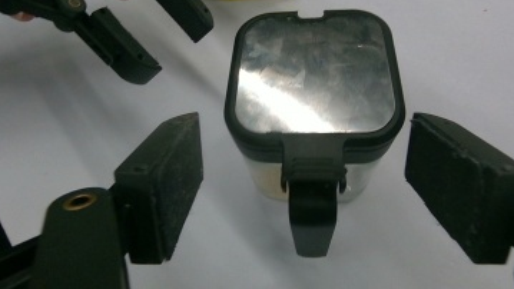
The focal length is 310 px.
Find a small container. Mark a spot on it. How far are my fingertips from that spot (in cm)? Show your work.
Where the fingertips would meet: pixel (304, 135), depth ≈ 11.2 cm
Small container: pixel (315, 110), depth ≈ 12.4 cm
Forward = object depth − fingertip depth = 12.4 − 11.2 = 1.2 cm
Right of the fingertips ≈ 0.5 cm
Down from the fingertips ≈ -0.9 cm
Distance = √(forward² + right² + down²) = √(1.2² + 0.5² + (-0.9)²) = 1.6 cm
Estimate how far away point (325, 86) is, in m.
0.129
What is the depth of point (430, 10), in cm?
26.8
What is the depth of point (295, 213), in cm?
11.9
